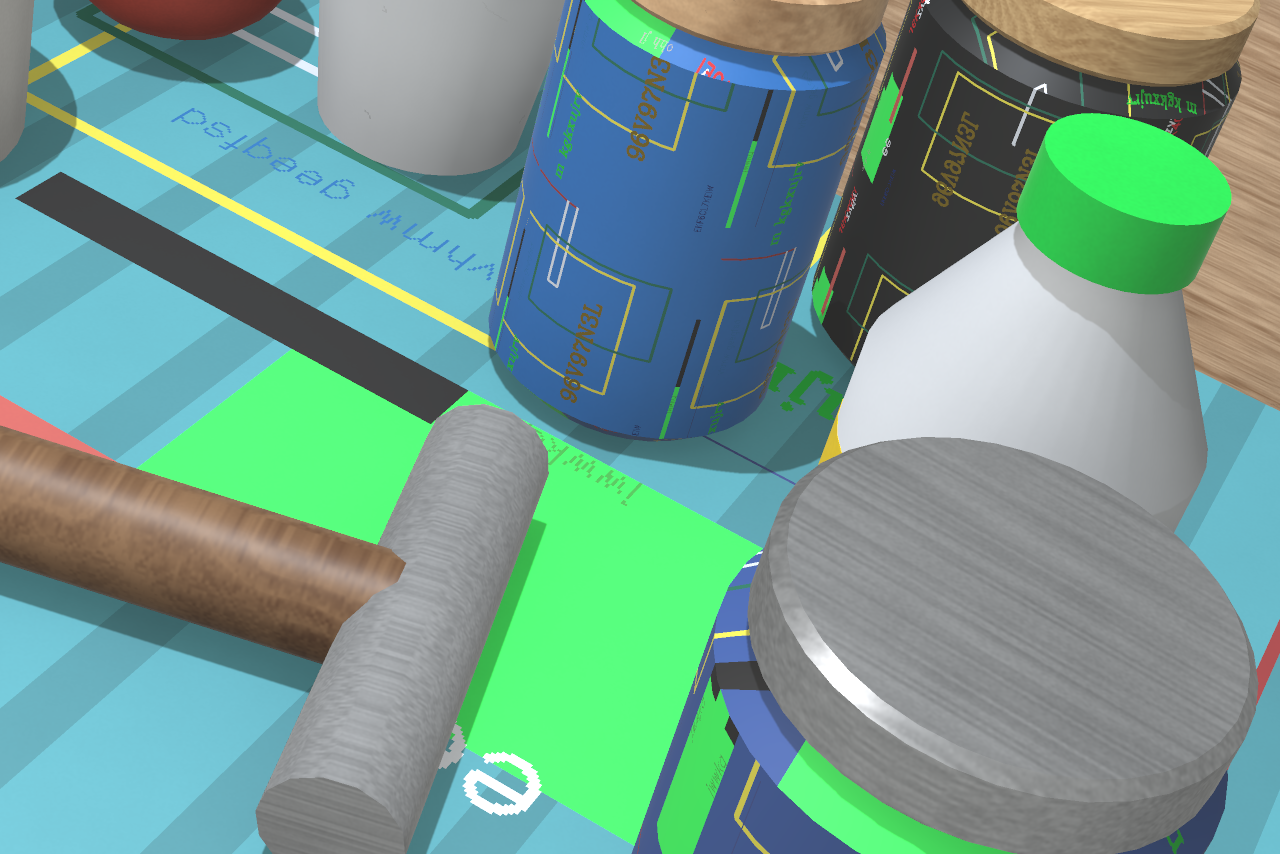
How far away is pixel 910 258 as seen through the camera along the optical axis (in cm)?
52.1

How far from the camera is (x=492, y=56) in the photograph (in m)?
0.551

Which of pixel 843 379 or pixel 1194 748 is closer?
pixel 1194 748

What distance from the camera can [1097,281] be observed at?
1.118ft

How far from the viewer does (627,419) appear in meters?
0.499

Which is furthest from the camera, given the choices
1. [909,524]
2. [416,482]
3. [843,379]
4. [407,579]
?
[843,379]

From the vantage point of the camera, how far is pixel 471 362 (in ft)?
1.702

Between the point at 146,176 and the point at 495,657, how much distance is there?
0.560ft

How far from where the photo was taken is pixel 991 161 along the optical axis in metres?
0.498

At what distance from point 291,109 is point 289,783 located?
0.249m

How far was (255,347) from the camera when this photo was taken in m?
0.504

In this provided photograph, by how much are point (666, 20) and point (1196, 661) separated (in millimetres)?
193

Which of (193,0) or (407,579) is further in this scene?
(193,0)

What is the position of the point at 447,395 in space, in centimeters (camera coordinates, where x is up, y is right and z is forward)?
(0.7, -4.3, 50.7)

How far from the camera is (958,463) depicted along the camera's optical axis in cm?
32.7

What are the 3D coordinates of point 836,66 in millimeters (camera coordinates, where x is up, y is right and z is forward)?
(73, 40, 455)

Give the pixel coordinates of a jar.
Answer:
(959,671)

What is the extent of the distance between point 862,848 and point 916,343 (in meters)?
0.098
